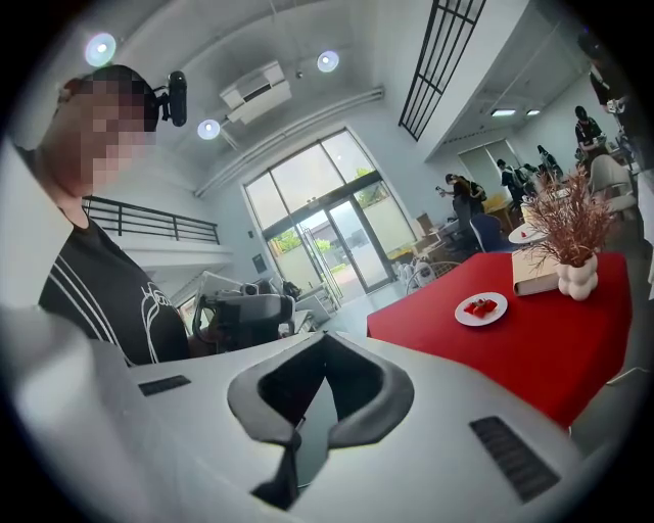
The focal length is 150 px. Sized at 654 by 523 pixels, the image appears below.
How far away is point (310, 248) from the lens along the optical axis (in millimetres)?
3825

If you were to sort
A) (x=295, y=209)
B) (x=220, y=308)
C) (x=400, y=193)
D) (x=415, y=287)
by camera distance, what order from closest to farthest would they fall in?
(x=220, y=308)
(x=415, y=287)
(x=400, y=193)
(x=295, y=209)

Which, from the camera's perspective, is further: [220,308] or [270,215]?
[270,215]

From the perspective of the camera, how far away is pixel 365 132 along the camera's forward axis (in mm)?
3373

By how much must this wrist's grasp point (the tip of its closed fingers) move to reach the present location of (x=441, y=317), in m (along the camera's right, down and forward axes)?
(0.374, 0.134, 0.305)

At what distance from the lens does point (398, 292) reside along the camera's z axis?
2851 mm

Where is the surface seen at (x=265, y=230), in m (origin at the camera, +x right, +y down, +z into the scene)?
(-1.679, -0.776, 3.955)

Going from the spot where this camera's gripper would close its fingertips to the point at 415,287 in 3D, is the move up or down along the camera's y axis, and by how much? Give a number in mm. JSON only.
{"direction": "down", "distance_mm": 462}

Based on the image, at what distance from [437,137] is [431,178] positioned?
1.015 m

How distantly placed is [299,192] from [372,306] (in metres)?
3.299

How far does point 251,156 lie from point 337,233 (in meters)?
3.148

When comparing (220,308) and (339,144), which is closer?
(220,308)

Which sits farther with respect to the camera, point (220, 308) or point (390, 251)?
point (390, 251)

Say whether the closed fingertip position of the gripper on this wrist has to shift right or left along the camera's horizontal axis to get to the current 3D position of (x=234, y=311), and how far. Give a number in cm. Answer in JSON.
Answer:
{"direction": "left", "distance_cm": 9.3}

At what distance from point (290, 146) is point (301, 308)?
4.194 metres

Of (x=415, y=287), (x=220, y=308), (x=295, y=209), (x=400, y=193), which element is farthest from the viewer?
(x=295, y=209)

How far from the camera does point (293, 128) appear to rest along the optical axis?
10.849ft

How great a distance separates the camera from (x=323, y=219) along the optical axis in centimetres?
382.7

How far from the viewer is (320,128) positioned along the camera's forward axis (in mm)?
3498

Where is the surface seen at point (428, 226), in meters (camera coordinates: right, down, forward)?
(2.087, -0.679, 2.819)

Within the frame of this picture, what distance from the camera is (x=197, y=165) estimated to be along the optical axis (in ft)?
11.571

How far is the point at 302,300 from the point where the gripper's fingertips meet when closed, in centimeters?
313.8

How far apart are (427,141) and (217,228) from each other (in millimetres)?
5917

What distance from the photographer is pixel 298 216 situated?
3.862 m

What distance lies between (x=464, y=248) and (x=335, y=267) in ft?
8.945

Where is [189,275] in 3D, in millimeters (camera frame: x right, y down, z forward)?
(-3600, 424, 3229)

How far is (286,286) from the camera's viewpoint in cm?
331.5
